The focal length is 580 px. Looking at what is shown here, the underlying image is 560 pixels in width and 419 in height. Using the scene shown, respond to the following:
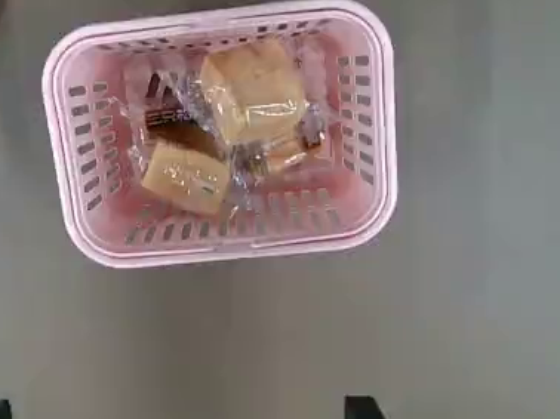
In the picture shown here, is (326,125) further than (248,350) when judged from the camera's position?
No

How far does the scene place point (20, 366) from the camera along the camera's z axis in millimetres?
659

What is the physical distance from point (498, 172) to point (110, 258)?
0.41 meters

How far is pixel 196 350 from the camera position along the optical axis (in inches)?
26.19

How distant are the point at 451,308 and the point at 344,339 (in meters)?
0.12

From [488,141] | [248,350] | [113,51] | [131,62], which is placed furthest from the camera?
[248,350]

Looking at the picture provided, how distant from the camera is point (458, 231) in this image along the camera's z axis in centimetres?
64.4

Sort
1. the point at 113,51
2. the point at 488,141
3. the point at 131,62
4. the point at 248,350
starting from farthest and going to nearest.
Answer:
the point at 248,350
the point at 488,141
the point at 131,62
the point at 113,51

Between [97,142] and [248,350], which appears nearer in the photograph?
[97,142]

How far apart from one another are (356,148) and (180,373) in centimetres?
34.4

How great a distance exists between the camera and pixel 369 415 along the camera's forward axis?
0.13 meters

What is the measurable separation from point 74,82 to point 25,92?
0.15 m

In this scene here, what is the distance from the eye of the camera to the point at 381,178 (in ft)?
1.57

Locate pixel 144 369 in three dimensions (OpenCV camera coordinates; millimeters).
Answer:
(-161, 190, 668)

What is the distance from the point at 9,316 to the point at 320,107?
42.7cm

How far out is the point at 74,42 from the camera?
0.43 m

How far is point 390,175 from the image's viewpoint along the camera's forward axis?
18.65 inches

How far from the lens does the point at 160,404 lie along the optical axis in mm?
680

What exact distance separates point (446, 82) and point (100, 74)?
348 millimetres

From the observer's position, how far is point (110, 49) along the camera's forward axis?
497 mm

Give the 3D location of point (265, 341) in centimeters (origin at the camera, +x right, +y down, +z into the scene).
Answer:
(-1.7, 15.2, 66.6)

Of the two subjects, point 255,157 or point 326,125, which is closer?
point 255,157

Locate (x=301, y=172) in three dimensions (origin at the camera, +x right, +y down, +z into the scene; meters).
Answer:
(0.021, -0.038, 0.593)
